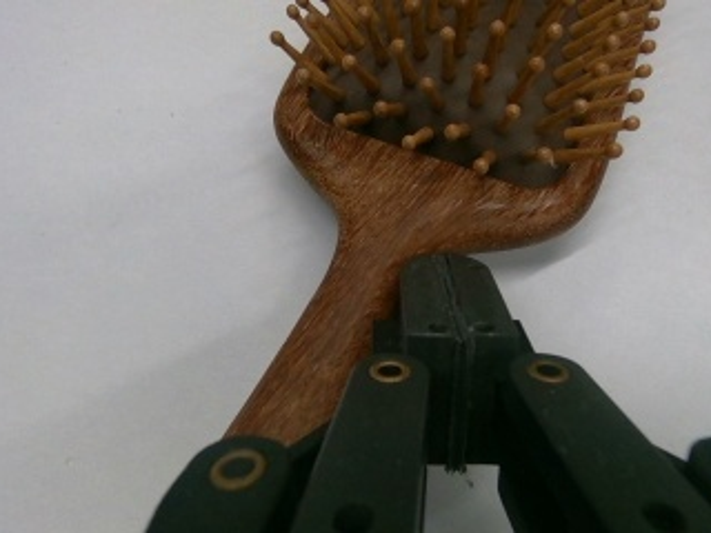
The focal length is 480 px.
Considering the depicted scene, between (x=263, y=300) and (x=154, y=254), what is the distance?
31 mm

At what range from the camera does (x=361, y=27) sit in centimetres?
10.4

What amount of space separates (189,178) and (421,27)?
0.073 meters

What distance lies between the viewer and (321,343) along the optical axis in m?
0.093

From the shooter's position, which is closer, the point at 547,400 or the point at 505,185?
the point at 547,400

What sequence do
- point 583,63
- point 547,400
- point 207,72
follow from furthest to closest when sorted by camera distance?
1. point 207,72
2. point 583,63
3. point 547,400

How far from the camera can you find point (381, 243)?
0.303 ft

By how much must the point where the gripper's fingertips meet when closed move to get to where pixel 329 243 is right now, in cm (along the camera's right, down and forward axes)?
(-2.4, -1.3, 1.0)

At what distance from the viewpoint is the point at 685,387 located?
10.1 cm

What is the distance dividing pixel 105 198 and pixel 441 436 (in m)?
0.109

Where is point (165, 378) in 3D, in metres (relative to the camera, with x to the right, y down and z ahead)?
(-0.042, 0.025, 0.111)

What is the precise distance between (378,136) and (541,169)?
0.034 meters

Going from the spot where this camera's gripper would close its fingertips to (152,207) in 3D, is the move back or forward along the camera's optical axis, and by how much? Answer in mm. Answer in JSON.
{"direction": "forward", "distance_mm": 18}

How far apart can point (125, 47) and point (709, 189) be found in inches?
6.92

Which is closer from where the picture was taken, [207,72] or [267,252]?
[267,252]

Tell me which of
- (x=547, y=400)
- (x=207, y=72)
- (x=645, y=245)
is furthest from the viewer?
(x=207, y=72)

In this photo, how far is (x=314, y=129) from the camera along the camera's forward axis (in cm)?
10.1

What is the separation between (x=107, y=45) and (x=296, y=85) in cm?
8.8

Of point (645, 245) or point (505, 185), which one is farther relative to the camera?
point (645, 245)

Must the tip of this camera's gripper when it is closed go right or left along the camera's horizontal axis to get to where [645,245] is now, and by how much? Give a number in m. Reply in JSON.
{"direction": "right", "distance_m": 0.055}

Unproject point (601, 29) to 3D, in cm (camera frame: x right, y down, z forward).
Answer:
(5.0, -4.9, 9.5)

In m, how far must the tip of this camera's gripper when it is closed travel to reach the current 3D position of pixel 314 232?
0.035

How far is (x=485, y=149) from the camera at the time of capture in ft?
0.312

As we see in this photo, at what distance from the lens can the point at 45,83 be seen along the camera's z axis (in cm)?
15.1

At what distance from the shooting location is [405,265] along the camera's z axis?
0.298ft

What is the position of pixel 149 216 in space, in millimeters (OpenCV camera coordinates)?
(-53, -13, 129)

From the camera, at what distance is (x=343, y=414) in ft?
0.193
